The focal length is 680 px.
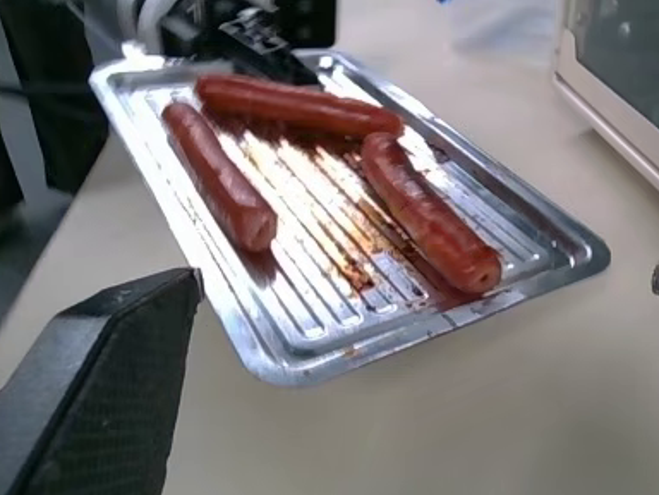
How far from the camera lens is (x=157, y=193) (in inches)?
11.61

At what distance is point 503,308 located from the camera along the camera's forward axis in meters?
0.24

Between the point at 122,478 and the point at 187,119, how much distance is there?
26.7 cm

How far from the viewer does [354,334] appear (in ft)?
0.76

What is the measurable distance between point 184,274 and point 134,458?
0.100 feet

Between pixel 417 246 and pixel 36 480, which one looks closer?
pixel 36 480

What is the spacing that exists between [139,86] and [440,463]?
23.6cm

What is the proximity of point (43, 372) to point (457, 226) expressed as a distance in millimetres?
201

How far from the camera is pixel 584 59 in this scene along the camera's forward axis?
16.08 inches

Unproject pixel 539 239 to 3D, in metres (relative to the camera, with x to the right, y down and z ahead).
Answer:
(0.090, -0.003, 0.284)

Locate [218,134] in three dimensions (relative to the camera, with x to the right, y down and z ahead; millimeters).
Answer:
(-53, -55, 339)

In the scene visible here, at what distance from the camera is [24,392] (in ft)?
0.23

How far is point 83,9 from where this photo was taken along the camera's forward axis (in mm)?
433

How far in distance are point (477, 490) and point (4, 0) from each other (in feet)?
1.36

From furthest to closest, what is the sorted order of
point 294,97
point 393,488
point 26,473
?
point 294,97, point 393,488, point 26,473

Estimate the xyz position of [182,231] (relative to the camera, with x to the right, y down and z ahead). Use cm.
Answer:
(-5.7, -0.7, 27.4)

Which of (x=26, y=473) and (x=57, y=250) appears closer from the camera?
(x=26, y=473)

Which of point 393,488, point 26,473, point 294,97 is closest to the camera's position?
point 26,473

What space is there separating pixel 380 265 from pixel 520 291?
0.181 ft

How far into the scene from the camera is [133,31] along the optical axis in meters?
0.39

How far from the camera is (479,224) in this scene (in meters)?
0.29

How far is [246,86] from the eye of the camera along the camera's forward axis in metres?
0.34

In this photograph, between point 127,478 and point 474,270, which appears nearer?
point 127,478
